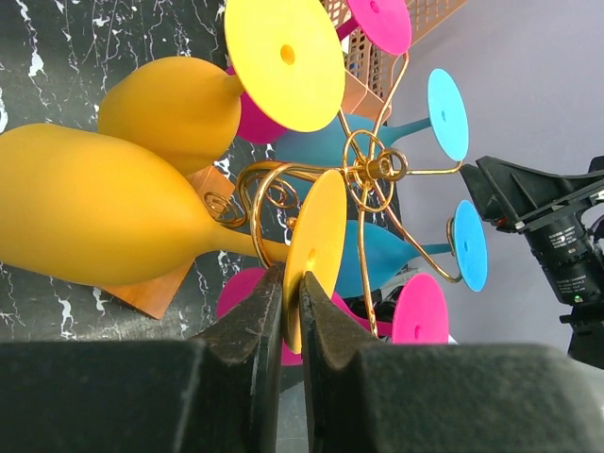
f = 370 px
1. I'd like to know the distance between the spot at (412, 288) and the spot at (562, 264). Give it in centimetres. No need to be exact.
Approximately 30 cm
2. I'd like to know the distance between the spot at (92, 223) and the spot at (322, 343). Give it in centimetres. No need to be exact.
Approximately 12 cm
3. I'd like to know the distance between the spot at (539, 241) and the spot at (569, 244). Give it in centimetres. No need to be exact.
Approximately 3 cm
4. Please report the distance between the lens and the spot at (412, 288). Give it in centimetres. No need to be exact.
Approximately 22 cm
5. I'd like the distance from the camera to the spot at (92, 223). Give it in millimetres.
Approximately 151 mm
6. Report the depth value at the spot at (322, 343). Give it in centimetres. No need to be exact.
Approximately 7 cm
